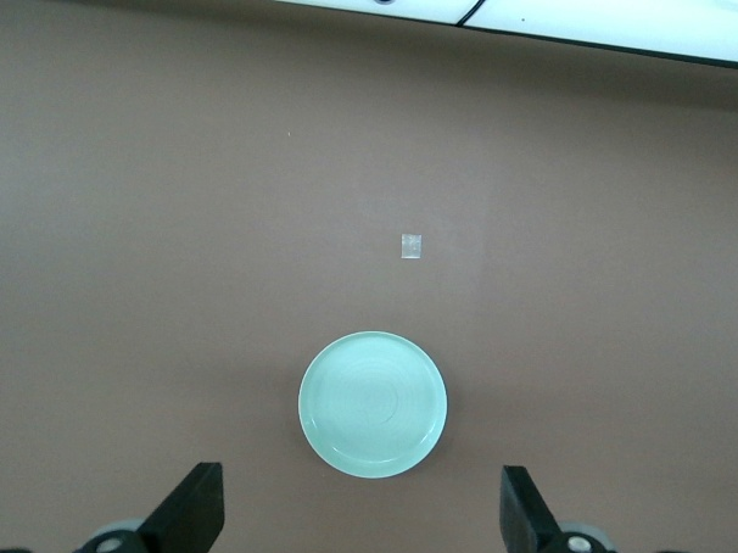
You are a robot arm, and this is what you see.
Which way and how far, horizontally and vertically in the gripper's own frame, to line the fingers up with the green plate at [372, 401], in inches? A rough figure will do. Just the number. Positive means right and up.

(-1, -4)

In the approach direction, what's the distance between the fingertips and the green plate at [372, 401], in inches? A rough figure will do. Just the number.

17

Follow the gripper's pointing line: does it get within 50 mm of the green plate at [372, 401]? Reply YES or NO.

NO

